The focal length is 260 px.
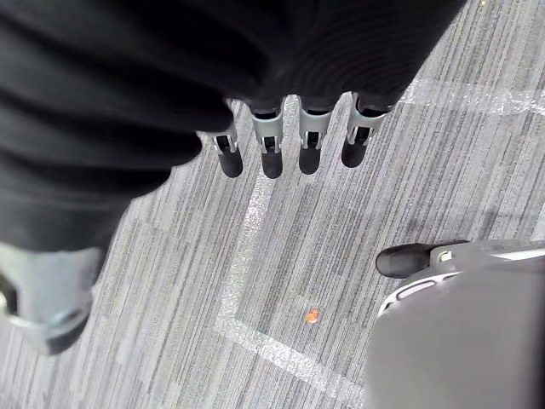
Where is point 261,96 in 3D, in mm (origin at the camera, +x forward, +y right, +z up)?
(74, -1, 34)

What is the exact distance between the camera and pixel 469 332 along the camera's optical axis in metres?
0.153

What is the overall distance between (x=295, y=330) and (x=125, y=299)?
575 mm

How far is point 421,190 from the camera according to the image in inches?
21.18

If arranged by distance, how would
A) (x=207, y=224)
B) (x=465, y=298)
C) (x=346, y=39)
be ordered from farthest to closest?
(x=207, y=224) → (x=465, y=298) → (x=346, y=39)

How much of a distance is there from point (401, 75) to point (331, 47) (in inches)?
0.99

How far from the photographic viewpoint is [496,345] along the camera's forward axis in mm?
139

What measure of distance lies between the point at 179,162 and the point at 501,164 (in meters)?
0.639

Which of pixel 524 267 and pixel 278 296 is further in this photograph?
pixel 278 296

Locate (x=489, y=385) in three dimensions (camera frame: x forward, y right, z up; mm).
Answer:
(129, 115, -88)

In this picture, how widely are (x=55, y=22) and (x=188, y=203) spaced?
76.0cm

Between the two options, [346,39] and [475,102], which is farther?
[475,102]

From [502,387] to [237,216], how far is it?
618mm

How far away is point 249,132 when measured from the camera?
0.713m

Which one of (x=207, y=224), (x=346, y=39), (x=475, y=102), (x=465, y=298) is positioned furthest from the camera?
(x=207, y=224)

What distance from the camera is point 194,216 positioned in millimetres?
760

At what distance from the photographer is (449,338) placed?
15.7 centimetres

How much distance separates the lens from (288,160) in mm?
659

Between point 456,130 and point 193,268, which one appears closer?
point 456,130

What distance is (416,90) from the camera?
554 mm

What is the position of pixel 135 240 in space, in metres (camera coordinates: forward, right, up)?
(0.847, -0.428, -0.086)

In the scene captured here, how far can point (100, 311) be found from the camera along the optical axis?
0.881 m

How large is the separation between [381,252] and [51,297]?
0.567 meters
